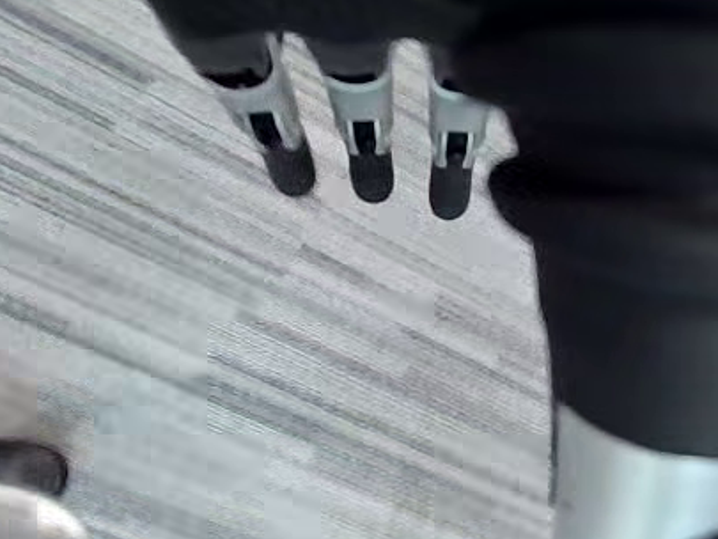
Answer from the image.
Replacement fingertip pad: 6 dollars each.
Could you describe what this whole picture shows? A robotic hand with three visible fingers reaches in from the top, above a streaky surface that looks like carpet. A large, dark, out-of-focus part fills much of the right side, with a paler section below it. In the bottom left corner, a blurry dark shape and a pale one are partly in view.
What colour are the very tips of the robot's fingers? Black or very dark grey
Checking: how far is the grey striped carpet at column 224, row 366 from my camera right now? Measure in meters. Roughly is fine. 0.51 meters
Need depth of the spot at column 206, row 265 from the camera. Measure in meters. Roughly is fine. 0.54 meters
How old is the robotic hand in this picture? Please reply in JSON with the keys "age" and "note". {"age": null, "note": "The photo doesn't show how old the robotic hand is, so I can't tell."}
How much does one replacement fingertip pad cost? 6 dollars
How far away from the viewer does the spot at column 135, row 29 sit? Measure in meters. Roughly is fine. 0.61 meters
